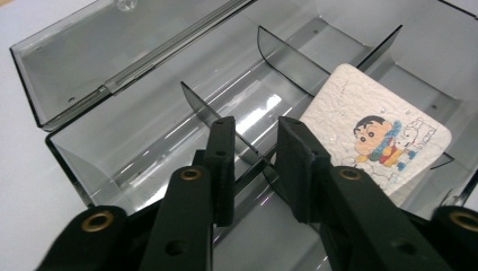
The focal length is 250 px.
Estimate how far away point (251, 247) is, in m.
0.115
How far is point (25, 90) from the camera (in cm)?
16.0
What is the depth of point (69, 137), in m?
0.145
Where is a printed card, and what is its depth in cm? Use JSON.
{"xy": [380, 138], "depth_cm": 10.4}
